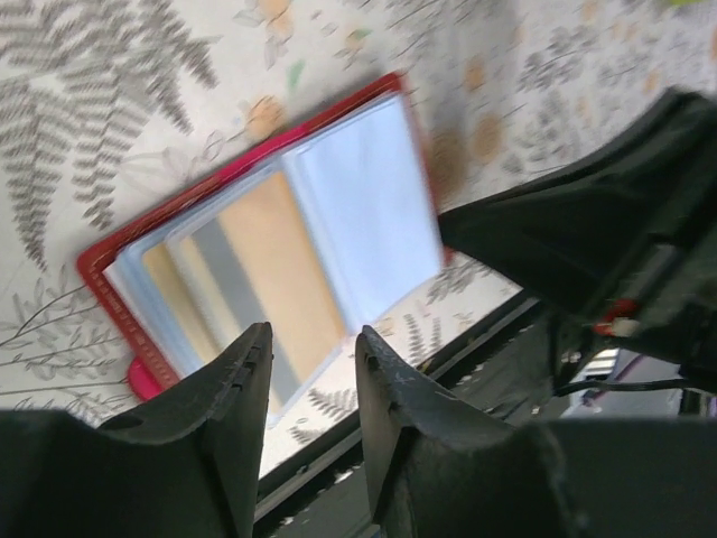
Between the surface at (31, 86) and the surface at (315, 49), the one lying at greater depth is the surface at (315, 49).
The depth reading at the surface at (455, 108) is 26.6 centimetres.
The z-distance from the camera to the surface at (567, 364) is 41.9 centimetres.
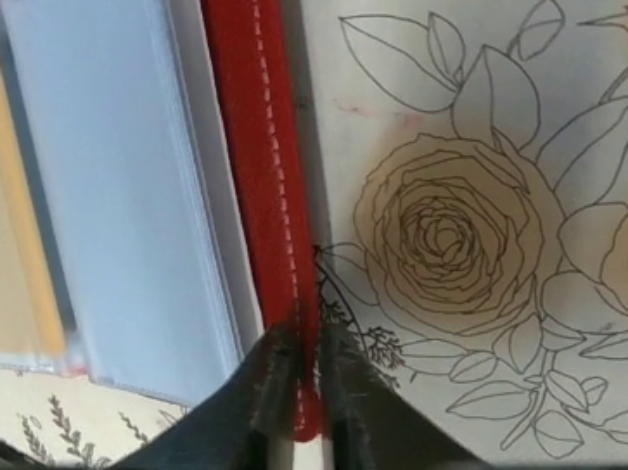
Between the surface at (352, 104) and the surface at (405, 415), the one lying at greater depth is the surface at (352, 104).
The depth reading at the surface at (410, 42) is 13.1 centimetres.
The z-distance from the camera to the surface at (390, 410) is 9.6 centimetres.
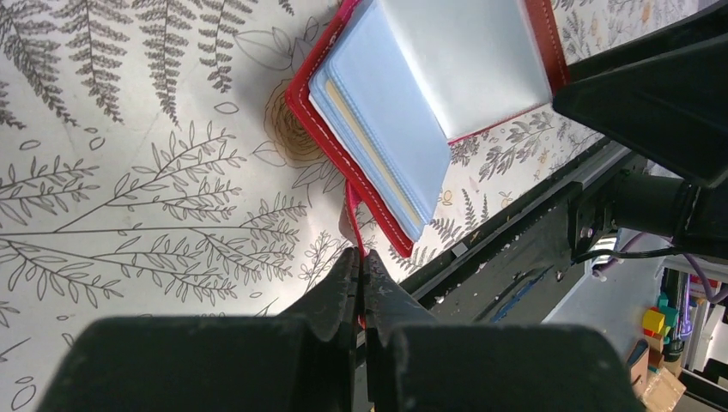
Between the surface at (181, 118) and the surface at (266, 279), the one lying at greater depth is the surface at (266, 279).
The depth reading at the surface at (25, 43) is 10.8 centimetres.
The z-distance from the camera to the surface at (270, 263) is 17.4 centimetres.
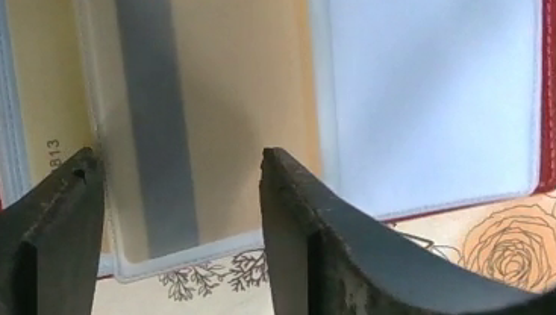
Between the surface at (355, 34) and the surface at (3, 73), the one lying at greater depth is the surface at (355, 34).
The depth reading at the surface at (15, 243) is 8.7 centimetres.
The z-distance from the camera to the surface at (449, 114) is 17.8 centimetres.
